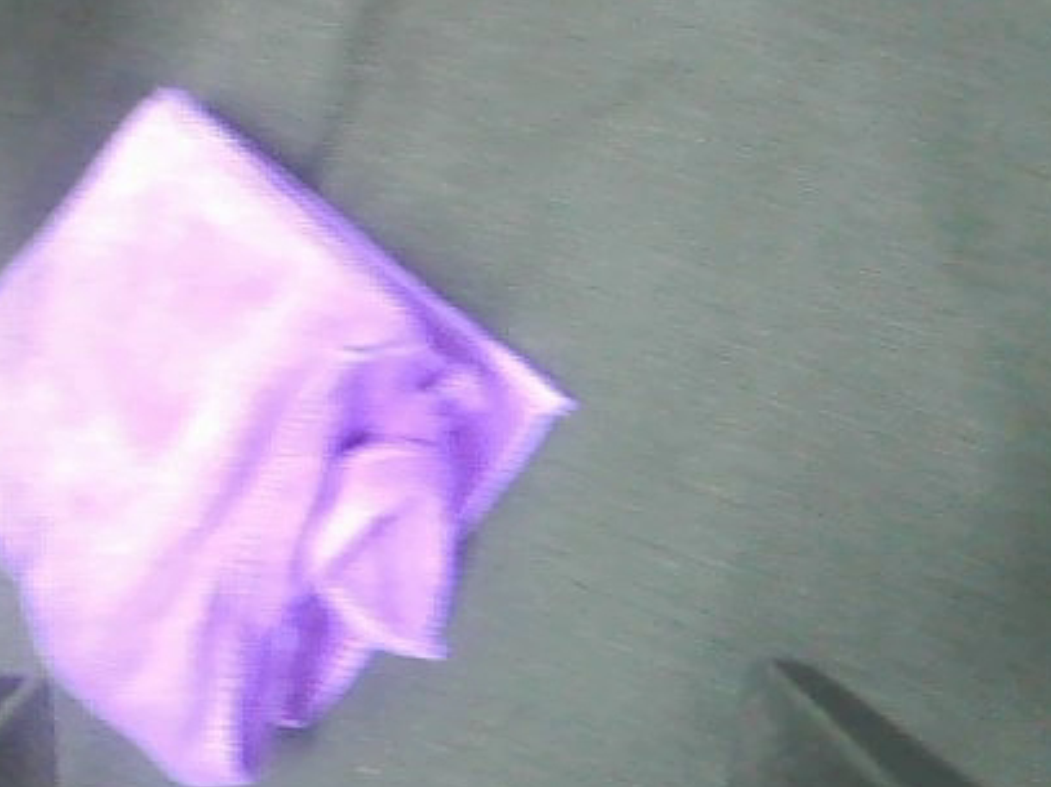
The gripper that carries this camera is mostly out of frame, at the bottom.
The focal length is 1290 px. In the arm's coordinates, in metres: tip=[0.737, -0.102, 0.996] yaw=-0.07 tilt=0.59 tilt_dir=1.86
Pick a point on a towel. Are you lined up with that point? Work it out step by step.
Towel: pixel (228, 450)
Where the gripper would land: (565, 702)
Error right in the image ≈ -0.090 m
Error up in the image ≈ 0.069 m
Image right, in the arm's axes = (cos(yaw), sin(yaw)) = (cos(-0.07), sin(-0.07)) = (0.998, -0.070)
Image up, in the arm's axes = (-sin(yaw), cos(yaw)) = (0.070, 0.998)
Move = error right × image right + error up × image up = -0.090 × (0.998, -0.070) + 0.069 × (0.070, 0.998) = (-0.085, 0.075) m
Target = tip + move = (0.737, -0.102) + (-0.085, 0.075) = (0.652, -0.027) m
Distance to move = √((-0.085)² + 0.075²) = 0.113 m
Lined up (within 0.02 m)? 0.113 ≥ 0.02, so no
